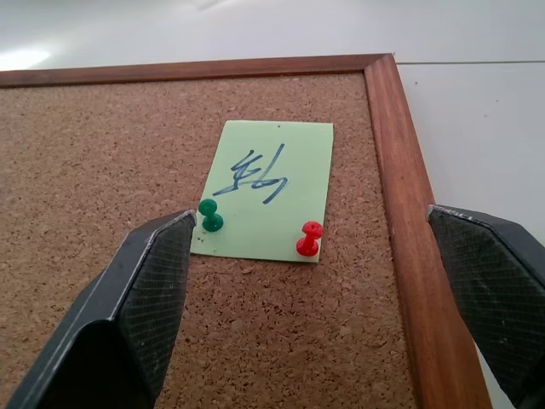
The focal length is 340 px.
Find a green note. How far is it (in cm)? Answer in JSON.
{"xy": [265, 192], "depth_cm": 13.8}
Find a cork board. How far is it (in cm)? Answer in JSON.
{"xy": [101, 153], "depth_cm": 16.3}
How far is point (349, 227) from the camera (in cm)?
12.3
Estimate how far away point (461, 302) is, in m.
0.086
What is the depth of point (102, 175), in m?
0.153
